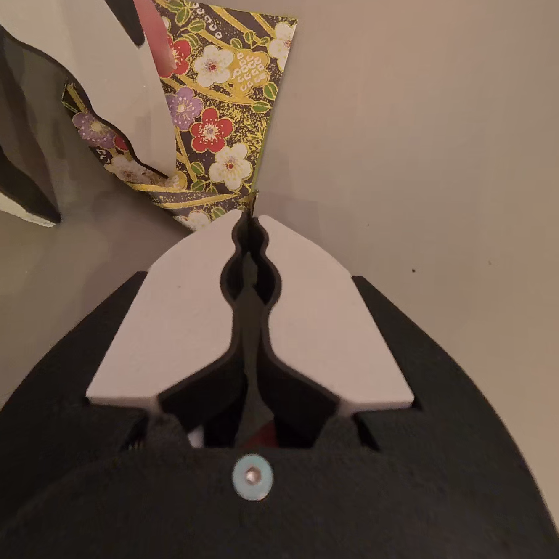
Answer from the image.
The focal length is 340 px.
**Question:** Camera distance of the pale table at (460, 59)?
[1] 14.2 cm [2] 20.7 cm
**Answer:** [1] 14.2 cm

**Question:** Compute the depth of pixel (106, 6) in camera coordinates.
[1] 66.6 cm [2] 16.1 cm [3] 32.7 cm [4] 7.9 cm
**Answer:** [4] 7.9 cm

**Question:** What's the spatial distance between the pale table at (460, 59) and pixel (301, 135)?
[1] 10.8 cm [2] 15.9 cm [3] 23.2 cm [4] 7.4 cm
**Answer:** [4] 7.4 cm

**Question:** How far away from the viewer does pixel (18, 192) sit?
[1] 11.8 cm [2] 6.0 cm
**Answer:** [1] 11.8 cm

